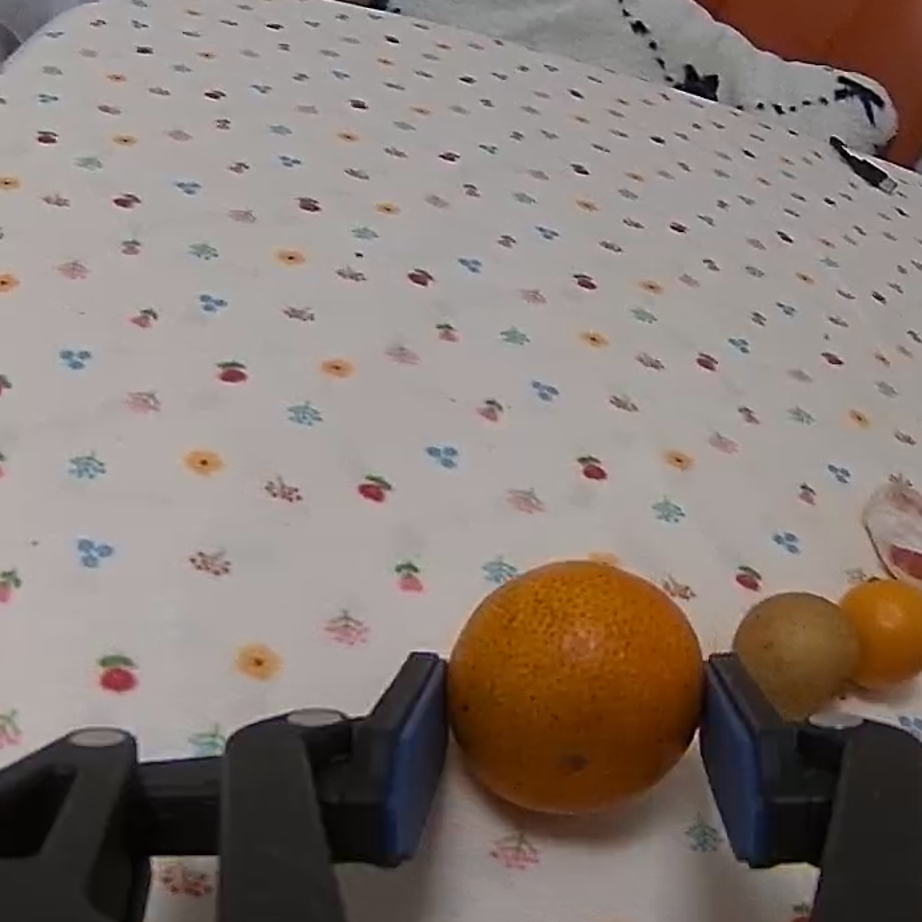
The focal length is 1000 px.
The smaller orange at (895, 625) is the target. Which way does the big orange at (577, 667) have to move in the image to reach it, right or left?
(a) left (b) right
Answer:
b
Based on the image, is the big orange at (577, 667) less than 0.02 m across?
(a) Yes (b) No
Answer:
b
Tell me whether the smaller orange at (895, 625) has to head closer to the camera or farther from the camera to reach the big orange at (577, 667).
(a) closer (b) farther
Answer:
a
